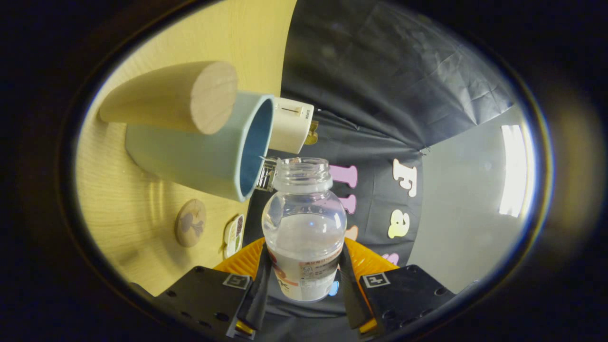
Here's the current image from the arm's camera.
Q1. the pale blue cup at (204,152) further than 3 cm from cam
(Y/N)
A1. Y

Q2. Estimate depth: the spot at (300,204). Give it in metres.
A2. 0.099 m

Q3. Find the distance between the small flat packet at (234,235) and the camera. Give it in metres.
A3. 0.338 m

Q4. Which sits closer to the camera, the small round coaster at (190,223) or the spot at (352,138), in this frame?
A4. the small round coaster at (190,223)

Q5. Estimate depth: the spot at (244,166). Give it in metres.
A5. 0.113 m

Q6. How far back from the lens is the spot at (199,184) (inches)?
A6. 2.5 in

